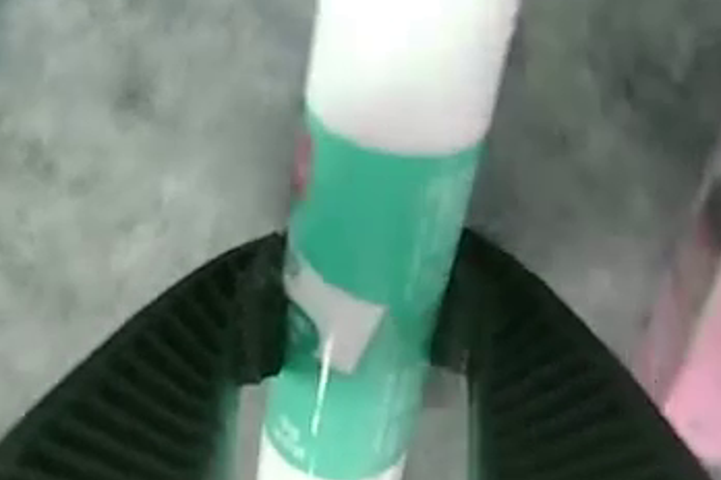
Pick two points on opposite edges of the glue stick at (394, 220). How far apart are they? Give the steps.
True size: about 1.9 cm
Opposite edges: (296, 202), (461, 233)
Size in pixels = sqrt((461 - 296)^2 + (233 - 202)^2) = 168 px
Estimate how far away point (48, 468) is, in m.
0.085
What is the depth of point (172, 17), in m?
0.113
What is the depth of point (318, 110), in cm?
9.9
